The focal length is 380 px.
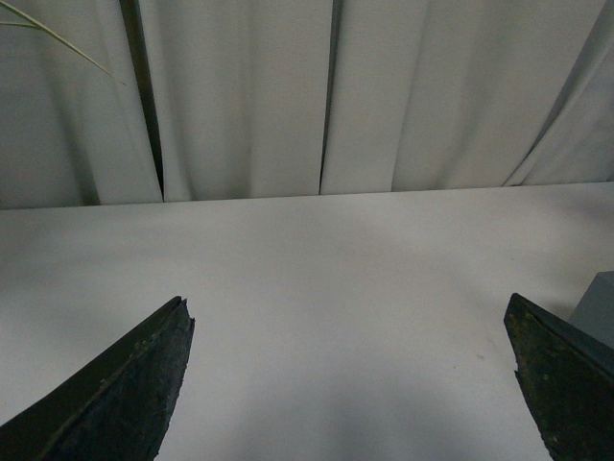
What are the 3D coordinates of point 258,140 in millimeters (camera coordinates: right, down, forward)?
(-61, -120, 484)

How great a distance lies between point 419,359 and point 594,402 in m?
0.274

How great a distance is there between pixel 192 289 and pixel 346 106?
27.9 cm

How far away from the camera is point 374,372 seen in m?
0.318

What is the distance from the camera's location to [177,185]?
20.13 inches

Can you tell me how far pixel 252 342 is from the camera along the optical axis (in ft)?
1.117

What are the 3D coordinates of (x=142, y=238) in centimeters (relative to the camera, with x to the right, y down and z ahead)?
(-19.7, 0.3, 45.8)

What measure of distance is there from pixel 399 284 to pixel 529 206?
11.20 inches

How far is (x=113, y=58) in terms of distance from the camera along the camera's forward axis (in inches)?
15.31

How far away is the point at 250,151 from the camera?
49.9 cm

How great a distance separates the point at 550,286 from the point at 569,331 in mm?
398

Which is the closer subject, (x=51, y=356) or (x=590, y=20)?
(x=51, y=356)

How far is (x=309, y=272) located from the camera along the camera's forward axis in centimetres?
42.1

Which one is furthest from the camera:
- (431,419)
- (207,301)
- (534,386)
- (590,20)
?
(590,20)

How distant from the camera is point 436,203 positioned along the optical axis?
21.79 inches

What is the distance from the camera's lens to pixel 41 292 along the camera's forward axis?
37.8 centimetres

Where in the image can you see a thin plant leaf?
(58, 38)

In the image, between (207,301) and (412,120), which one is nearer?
(207,301)
